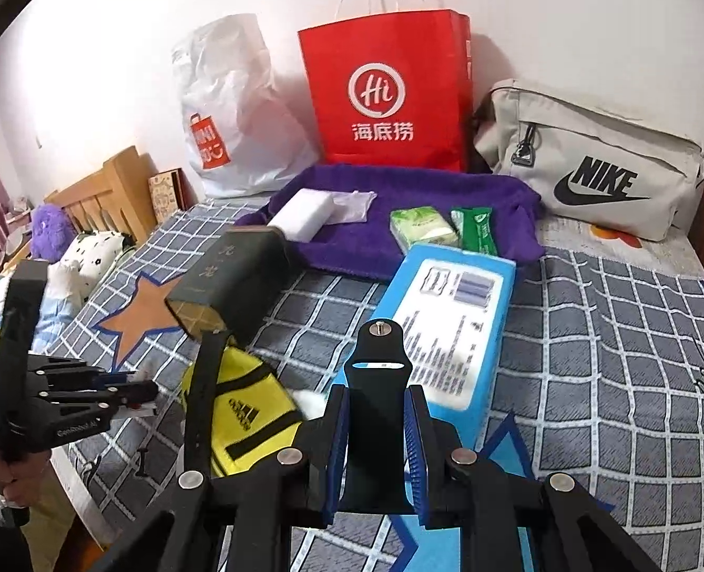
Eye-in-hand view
1. please estimate depth for the spot at pixel <555, 335>
Report lengths in millimeters. Roughly is fine.
Roughly 236 mm from the viewpoint.
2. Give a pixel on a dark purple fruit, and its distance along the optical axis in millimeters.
This image doesn't seem to have a dark purple fruit in it.
3. Given 400 mm, is the spot at pixel <177, 197> nearer the camera than that?
No.
4. Any white block in view?
Yes.
